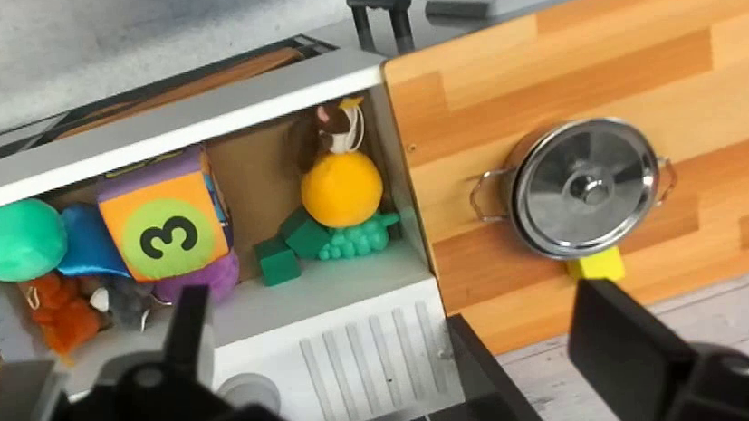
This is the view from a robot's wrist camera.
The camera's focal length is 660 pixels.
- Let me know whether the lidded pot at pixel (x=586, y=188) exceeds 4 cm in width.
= yes
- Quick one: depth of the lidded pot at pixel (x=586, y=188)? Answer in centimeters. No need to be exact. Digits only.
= 43
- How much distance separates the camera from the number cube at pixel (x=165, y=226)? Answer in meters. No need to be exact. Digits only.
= 0.46
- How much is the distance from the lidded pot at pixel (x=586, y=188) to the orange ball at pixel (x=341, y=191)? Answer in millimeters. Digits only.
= 164
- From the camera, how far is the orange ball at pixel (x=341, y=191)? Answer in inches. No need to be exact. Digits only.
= 19
